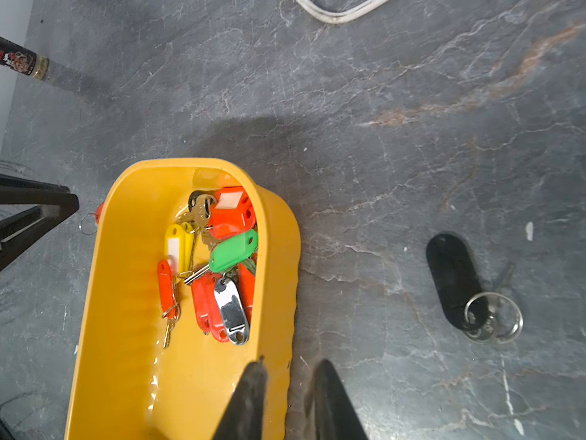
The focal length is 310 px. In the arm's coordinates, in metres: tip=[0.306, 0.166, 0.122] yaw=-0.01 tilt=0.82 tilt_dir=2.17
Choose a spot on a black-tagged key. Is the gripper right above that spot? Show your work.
Black-tagged key: pixel (457, 285)
Where the gripper would land: (388, 309)
Error right in the image ≈ 0.039 m
Error up in the image ≈ 0.015 m
Image right, in the arm's axes = (cos(yaw), sin(yaw)) = (cos(-0.01), sin(-0.01)) = (1.000, -0.010)
Image up, in the arm's axes = (-sin(yaw), cos(yaw)) = (0.010, 1.000)
Move = error right × image right + error up × image up = 0.039 × (1.000, -0.010) + 0.015 × (0.010, 1.000) = (0.039, 0.015) m
Target = tip + move = (0.306, 0.166) + (0.039, 0.015) = (0.345, 0.181) m
Distance to move = √(0.039² + 0.015²) = 0.042 m
Lined up (within 0.02 m)? 0.042 ≥ 0.02, so no
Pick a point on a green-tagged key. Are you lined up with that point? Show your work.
Green-tagged key: pixel (234, 250)
Where the gripper would land: (388, 309)
Error right in the image ≈ -0.107 m
Error up in the image ≈ 0.033 m
Image right, in the arm's axes = (cos(yaw), sin(yaw)) = (cos(-0.01), sin(-0.01)) = (1.000, -0.010)
Image up, in the arm's axes = (-sin(yaw), cos(yaw)) = (0.010, 1.000)
Move = error right × image right + error up × image up = -0.107 × (1.000, -0.010) + 0.033 × (0.010, 1.000) = (-0.107, 0.034) m
Target = tip + move = (0.306, 0.166) + (-0.107, 0.034) = (0.199, 0.200) m
Distance to move = √((-0.107)² + 0.034²) = 0.112 m
Lined up (within 0.02 m)? 0.112 ≥ 0.02, so no
